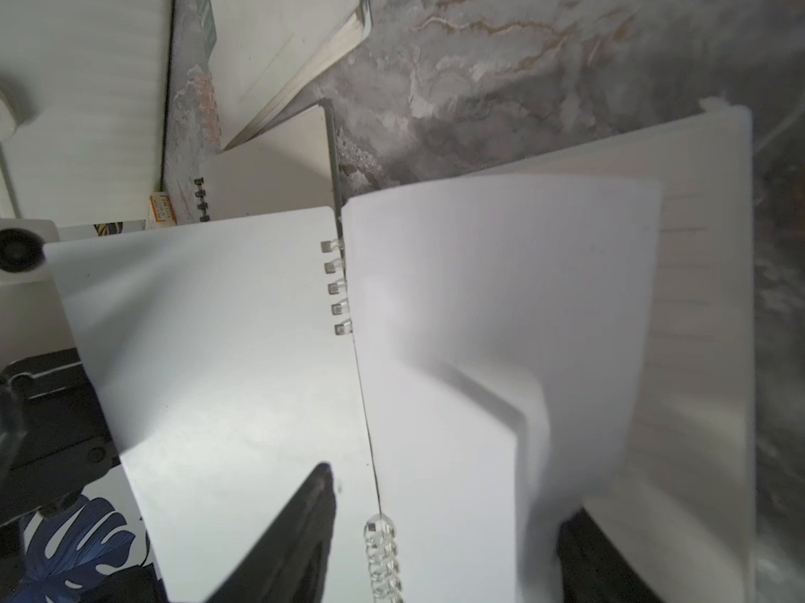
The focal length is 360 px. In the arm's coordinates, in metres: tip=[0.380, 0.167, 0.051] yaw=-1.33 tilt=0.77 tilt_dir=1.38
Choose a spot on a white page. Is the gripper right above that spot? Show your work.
White page: pixel (220, 365)
Where the gripper would land: (517, 419)
Error right in the picture ≈ -0.127 m
Error up in the picture ≈ -0.001 m
Picture right, in the arm's axes = (cos(yaw), sin(yaw)) = (cos(-1.33), sin(-1.33)) = (0.238, -0.971)
Picture up, in the arm's axes = (-sin(yaw), cos(yaw)) = (0.971, 0.238)
Move = error right × picture right + error up × picture up = -0.127 × (0.238, -0.971) + (-0.001) × (0.971, 0.238) = (-0.031, 0.123) m
New position = tip + move = (0.380, 0.167) + (-0.031, 0.123) = (0.349, 0.290) m
Distance to move = √((-0.031)² + 0.123²) = 0.127 m
Lined up (within 0.02 m)? 0.127 ≥ 0.02, so no
